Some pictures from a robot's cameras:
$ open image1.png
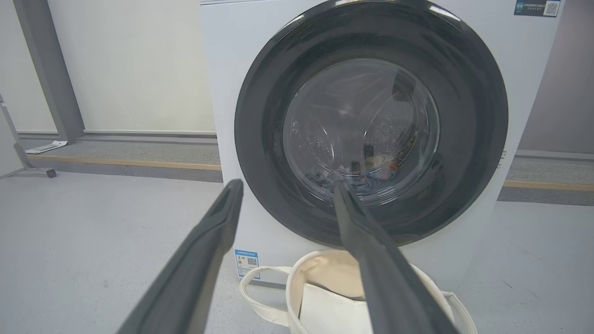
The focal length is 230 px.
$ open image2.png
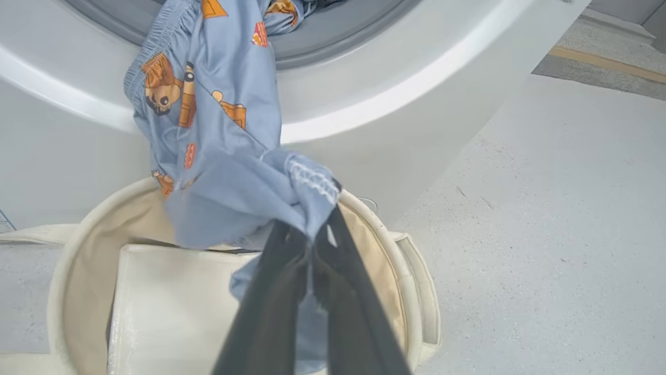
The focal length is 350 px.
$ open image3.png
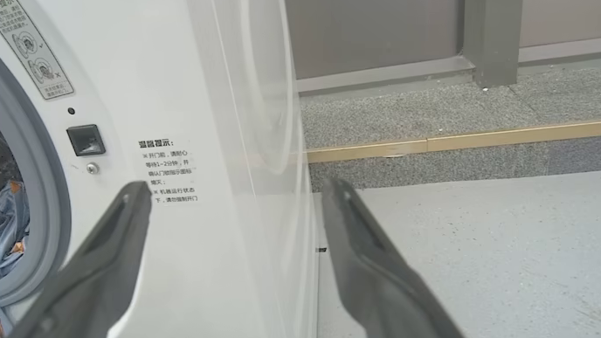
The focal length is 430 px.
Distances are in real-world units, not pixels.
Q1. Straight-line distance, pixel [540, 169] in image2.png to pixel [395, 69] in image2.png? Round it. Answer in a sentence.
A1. My estimate is 79 cm.

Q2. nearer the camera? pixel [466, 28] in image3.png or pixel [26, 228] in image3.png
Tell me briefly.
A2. Should be pixel [26, 228] in image3.png.

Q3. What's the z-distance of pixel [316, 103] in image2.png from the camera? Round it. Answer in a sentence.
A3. It's 35 cm away.

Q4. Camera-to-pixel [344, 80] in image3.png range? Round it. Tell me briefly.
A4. 122 cm, roughly.

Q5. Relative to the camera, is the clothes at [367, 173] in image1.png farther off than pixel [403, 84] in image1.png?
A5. Yep.

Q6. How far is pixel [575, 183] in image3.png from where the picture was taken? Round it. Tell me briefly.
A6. 96 cm or so.

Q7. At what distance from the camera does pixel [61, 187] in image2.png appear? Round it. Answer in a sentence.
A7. Pixel [61, 187] in image2.png sits about 34 cm away.

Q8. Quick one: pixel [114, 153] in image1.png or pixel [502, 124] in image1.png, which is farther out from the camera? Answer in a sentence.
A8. Pixel [114, 153] in image1.png is further.

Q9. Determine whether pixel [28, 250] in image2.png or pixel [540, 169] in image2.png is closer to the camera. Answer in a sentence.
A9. It looks like pixel [28, 250] in image2.png is nearer.

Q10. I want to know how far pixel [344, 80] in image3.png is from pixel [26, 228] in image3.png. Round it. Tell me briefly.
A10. approx 95 cm

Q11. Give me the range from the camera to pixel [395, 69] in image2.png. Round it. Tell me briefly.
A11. 33 cm.

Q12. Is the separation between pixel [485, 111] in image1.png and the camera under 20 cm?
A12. Nope.

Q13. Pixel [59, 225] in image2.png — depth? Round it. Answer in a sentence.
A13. That's 39 cm.

